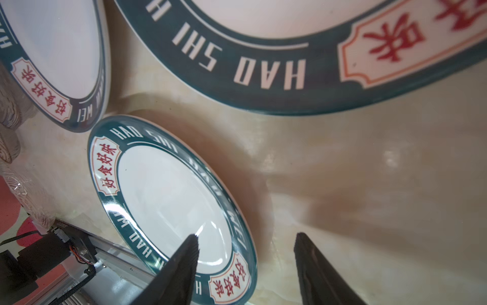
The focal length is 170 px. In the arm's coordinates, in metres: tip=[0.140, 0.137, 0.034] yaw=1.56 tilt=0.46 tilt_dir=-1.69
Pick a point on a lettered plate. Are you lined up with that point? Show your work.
Lettered plate: pixel (166, 199)
Going straight down, the gripper lands at: (261, 209)
Gap right in the image ≈ -0.095 m
Gap up in the image ≈ -0.025 m (as if seen from straight overhead; perspective puts the point's pixel above the landing spot)
Image right, in the arm's axes = (cos(yaw), sin(yaw)) = (cos(1.56), sin(1.56)) = (0.011, 1.000)
Image up, in the arm's axes = (-sin(yaw), cos(yaw)) = (-1.000, 0.011)
Move = gap right × image right + gap up × image up = -0.095 × (0.011, 1.000) + (-0.025) × (-1.000, 0.011) = (0.024, -0.095) m
New position = tip + move = (0.140, 0.137) + (0.024, -0.095) = (0.164, 0.042) m
Distance to move = √(0.024² + (-0.095)²) = 0.098 m
Lined up (within 0.02 m)? 0.098 ≥ 0.02, so no
